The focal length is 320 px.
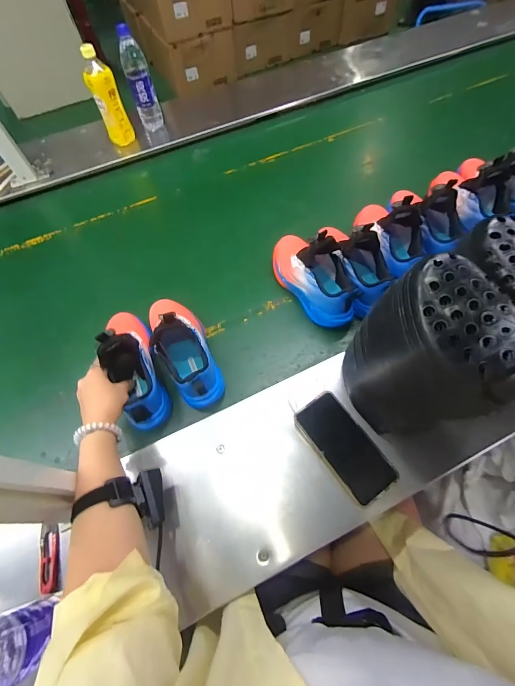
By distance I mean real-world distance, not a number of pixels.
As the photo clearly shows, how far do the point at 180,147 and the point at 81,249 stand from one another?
0.422 meters

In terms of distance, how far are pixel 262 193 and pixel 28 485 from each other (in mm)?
969

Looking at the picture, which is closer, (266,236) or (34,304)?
(34,304)

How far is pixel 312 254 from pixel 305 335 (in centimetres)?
16.0

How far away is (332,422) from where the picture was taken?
0.488 metres

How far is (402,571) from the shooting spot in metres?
0.486

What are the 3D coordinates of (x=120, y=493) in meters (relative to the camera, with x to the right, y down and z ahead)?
(-0.159, 0.176, 0.370)

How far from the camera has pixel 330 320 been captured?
23.40 inches

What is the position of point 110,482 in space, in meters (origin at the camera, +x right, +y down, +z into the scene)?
(-0.173, 0.165, 0.375)

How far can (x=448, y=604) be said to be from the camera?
0.377m

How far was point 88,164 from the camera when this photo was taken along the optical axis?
938 mm

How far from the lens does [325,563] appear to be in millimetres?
587

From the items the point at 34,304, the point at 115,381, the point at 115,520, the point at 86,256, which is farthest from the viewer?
the point at 86,256

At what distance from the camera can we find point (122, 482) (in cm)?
39.0

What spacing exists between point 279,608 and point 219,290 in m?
0.866

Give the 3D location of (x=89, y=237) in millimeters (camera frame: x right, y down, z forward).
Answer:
(-453, -284, 859)

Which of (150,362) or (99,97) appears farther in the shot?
(99,97)

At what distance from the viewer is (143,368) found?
0.511 meters

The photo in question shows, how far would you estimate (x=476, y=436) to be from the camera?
1.602 ft

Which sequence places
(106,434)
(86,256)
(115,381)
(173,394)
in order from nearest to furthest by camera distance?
(106,434) → (115,381) → (173,394) → (86,256)

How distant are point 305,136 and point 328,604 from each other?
121.1 centimetres

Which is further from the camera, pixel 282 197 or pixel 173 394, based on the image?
pixel 282 197

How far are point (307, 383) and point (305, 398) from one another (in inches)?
1.18
